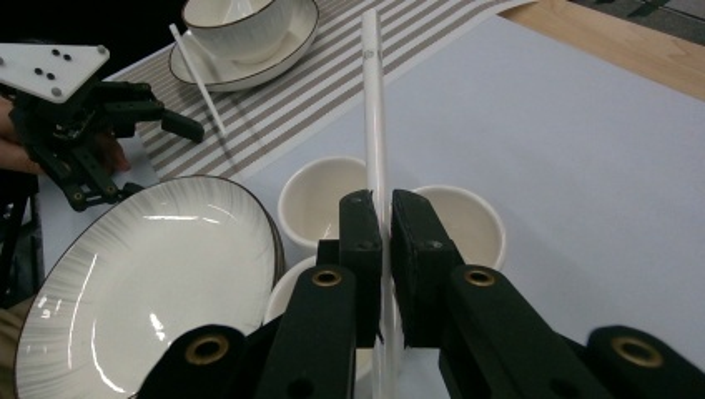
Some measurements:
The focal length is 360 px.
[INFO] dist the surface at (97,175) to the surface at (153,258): 8.1 cm.
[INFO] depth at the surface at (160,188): 28.5 cm.
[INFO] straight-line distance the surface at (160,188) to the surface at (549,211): 28.9 cm.
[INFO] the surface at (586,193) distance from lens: 24.6 cm.
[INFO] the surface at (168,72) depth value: 46.0 cm.
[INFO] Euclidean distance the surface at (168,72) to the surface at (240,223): 30.3 cm.
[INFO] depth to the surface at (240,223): 27.0 cm.
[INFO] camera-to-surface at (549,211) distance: 24.5 cm.
